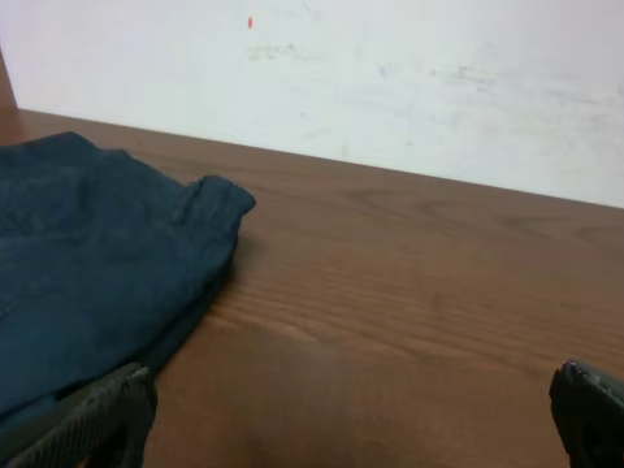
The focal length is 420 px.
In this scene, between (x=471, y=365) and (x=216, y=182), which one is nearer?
(x=471, y=365)

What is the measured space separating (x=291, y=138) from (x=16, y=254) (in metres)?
0.41

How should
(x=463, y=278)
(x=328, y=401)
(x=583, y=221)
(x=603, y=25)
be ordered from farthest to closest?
(x=583, y=221) > (x=603, y=25) > (x=463, y=278) > (x=328, y=401)

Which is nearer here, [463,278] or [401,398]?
[401,398]

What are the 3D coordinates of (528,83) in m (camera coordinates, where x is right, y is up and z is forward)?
(0.271, 0.189, 0.502)

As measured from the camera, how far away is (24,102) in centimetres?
67.8

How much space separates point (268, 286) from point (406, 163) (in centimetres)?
31.4

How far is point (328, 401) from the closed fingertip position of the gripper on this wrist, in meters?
0.20

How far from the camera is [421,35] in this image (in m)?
0.50

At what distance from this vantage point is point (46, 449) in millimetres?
67

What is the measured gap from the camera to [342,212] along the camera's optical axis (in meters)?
0.49

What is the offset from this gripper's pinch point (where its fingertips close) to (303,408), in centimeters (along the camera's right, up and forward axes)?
(-1.4, -8.0, 18.2)

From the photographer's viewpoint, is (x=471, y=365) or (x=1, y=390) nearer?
(x=1, y=390)

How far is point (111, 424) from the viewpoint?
0.08 m

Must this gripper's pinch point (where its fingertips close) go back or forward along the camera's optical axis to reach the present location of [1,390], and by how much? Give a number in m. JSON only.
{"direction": "forward", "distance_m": 0.102}

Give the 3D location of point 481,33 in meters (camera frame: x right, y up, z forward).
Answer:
(0.203, 0.240, 0.484)

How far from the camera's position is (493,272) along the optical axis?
418mm

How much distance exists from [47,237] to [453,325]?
0.30 m

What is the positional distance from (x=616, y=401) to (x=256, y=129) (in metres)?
0.59

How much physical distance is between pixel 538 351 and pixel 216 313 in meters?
0.27

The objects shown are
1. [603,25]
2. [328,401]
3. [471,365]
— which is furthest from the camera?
[603,25]

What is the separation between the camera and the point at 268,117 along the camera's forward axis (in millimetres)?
603

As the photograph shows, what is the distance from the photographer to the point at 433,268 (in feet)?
1.36

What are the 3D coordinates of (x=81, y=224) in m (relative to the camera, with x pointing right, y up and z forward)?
(-0.160, 0.007, 0.312)

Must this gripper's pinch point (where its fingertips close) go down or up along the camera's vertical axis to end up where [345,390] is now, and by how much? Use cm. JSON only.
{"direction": "down", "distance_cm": 7.4}

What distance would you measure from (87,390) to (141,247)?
230 millimetres

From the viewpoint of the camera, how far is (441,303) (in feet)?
1.22
